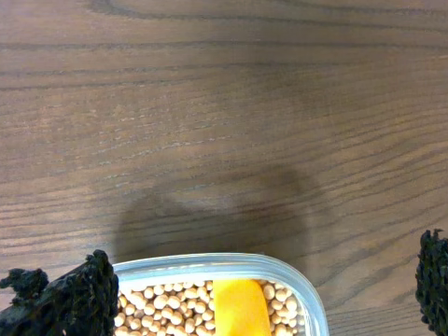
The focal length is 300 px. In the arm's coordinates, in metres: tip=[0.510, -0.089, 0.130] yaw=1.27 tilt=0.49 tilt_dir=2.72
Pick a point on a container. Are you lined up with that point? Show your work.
Container: at (207, 266)
Where the gripper would land: (246, 221)
Gap right in the image ≈ -0.022 m
Gap up in the image ≈ -0.015 m
Image right, in the arm's axes = (cos(yaw), sin(yaw)) = (cos(1.27), sin(1.27)) = (0.296, 0.955)
Image up, in the arm's axes = (-sin(yaw), cos(yaw)) = (-0.955, 0.296)
Move = gap right × image right + gap up × image up = -0.022 × (0.296, 0.955) + (-0.015) × (-0.955, 0.296) = (0.008, -0.025) m
New position = tip + move = (0.510, -0.089) + (0.008, -0.025) = (0.518, -0.114) m
Distance to move = √(0.008² + (-0.025)²) = 0.026 m
Lined up (within 0.02 m)? 0.026 ≥ 0.02, so no
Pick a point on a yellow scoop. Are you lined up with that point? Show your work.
Yellow scoop: at (240, 303)
Where the gripper would land: (246, 221)
Gap right in the image ≈ -0.004 m
Gap up in the image ≈ -0.038 m
Image right, in the arm's axes = (cos(yaw), sin(yaw)) = (cos(1.27), sin(1.27)) = (0.296, 0.955)
Image up, in the arm's axes = (-sin(yaw), cos(yaw)) = (-0.955, 0.296)
Move = gap right × image right + gap up × image up = -0.004 × (0.296, 0.955) + (-0.038) × (-0.955, 0.296) = (0.035, -0.015) m
New position = tip + move = (0.510, -0.089) + (0.035, -0.015) = (0.545, -0.104) m
Distance to move = √(0.035² + (-0.015)²) = 0.038 m
Lined up (within 0.02 m)? 0.038 ≥ 0.02, so no
